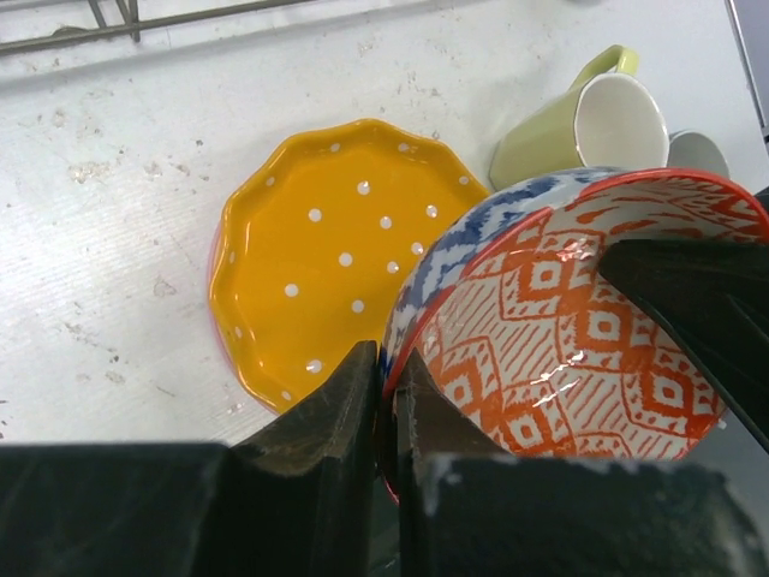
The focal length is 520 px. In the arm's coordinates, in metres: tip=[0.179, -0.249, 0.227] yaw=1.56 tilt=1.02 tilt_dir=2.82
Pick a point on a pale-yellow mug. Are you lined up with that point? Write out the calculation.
Pale-yellow mug: pixel (600, 126)
Where the gripper would land if it went straight down: (270, 337)
Error right in the picture ~ 0.209 m
Error up in the picture ~ 0.146 m
Picture right, in the arm's axes = (cos(yaw), sin(yaw)) = (cos(1.56), sin(1.56)) = (0.011, 1.000)
Picture up, in the arm's axes = (-sin(yaw), cos(yaw)) = (-1.000, 0.011)
Move = error right * picture right + error up * picture up = 0.209 * (0.011, 1.000) + 0.146 * (-1.000, 0.011) = (-0.144, 0.211) m
Goal = tip + move = (0.179, -0.249) + (-0.144, 0.211) = (0.035, -0.038) m
Distance to move = sqrt((-0.144)**2 + 0.211**2) = 0.255 m
Lined up (within 0.02 m)? 0.255 >= 0.02, so no
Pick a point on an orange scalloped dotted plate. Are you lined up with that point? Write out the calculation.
Orange scalloped dotted plate: pixel (359, 191)
Where the gripper would land if it went straight down: (270, 337)
Error right in the picture ~ 0.052 m
Error up in the picture ~ 0.091 m
Picture right, in the arm's axes = (cos(yaw), sin(yaw)) = (cos(1.56), sin(1.56)) = (0.011, 1.000)
Picture up, in the arm's axes = (-sin(yaw), cos(yaw)) = (-1.000, 0.011)
Move = error right * picture right + error up * picture up = 0.052 * (0.011, 1.000) + 0.091 * (-1.000, 0.011) = (-0.090, 0.053) m
Goal = tip + move = (0.179, -0.249) + (-0.090, 0.053) = (0.089, -0.196) m
Distance to move = sqrt((-0.090)**2 + 0.053**2) = 0.104 m
Lined up (within 0.02 m)? 0.104 >= 0.02, so no
